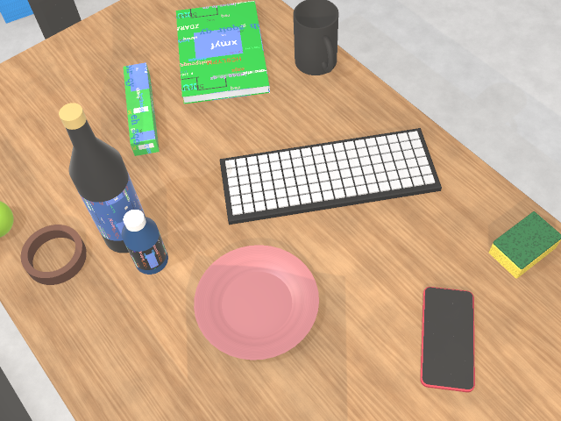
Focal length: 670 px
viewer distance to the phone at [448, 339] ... 967 millimetres
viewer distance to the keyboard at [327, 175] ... 1123 millimetres
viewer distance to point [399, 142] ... 1158 millimetres
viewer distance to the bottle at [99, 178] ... 916 millimetres
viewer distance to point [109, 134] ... 1214 millimetres
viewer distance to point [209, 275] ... 1033 millimetres
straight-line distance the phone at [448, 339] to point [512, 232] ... 199 millimetres
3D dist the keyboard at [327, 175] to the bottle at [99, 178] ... 388 millimetres
